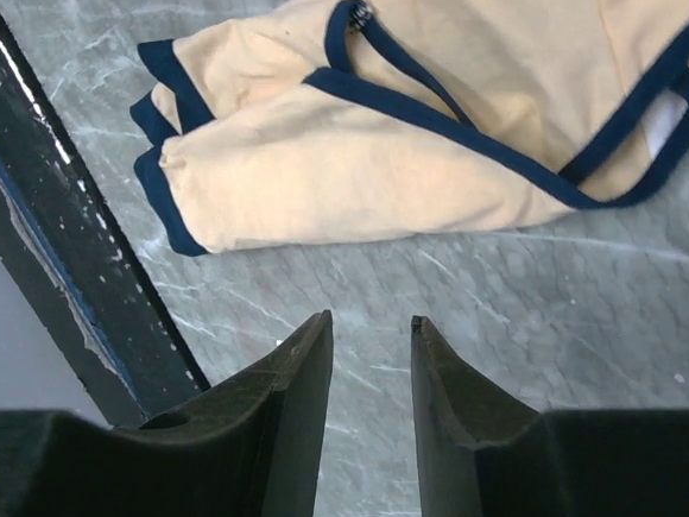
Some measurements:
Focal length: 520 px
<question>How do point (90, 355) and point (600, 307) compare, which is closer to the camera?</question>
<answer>Point (600, 307).</answer>
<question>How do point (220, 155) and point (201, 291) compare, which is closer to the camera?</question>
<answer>Point (220, 155).</answer>
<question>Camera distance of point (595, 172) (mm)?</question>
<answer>161 mm.</answer>
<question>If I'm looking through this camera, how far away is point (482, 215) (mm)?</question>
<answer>179 mm.</answer>
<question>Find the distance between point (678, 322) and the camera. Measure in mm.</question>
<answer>174 mm.</answer>
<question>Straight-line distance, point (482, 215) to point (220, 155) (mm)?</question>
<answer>107 mm.</answer>
